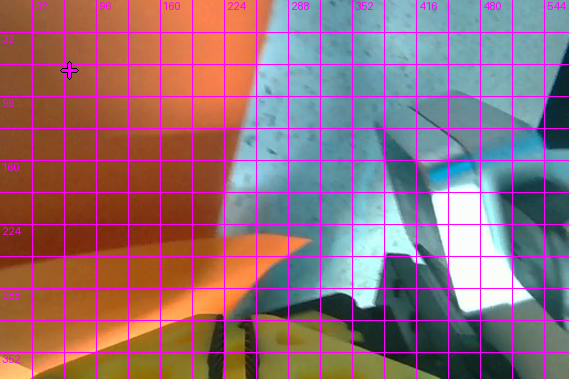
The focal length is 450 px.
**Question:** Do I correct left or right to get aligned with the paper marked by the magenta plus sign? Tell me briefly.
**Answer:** Easy: left.

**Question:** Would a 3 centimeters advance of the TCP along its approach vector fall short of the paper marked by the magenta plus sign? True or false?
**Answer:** False

